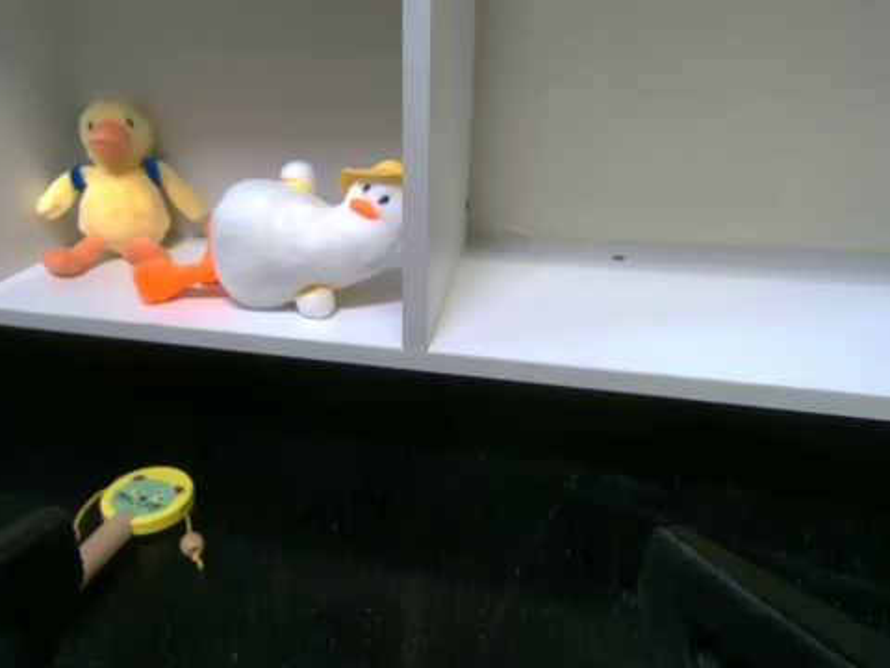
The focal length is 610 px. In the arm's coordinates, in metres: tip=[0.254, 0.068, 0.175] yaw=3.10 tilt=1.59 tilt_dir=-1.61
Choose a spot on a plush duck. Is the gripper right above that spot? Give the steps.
Plush duck: pixel (293, 249)
Spot straight below the gripper: below the picture
Offset right in the picture ~ -0.048 m
Offset up in the picture ~ 0.250 m
Picture right, in the arm's axes = (cos(yaw), sin(yaw)) = (cos(3.10), sin(3.10)) = (-0.999, 0.042)
Picture up, in the arm's axes = (-sin(yaw), cos(yaw)) = (-0.042, -0.999)
Move = offset right * picture right + offset up * picture up = -0.048 * (-0.999, 0.042) + 0.250 * (-0.042, -0.999) = (0.037, -0.252) m
Target = tip + move = (0.254, 0.068) + (0.037, -0.252) = (0.291, -0.184) m
Distance to move = sqrt(0.037**2 + (-0.252)**2) = 0.255 m
Lined up (within 0.02 m)? 0.255 >= 0.02, so no
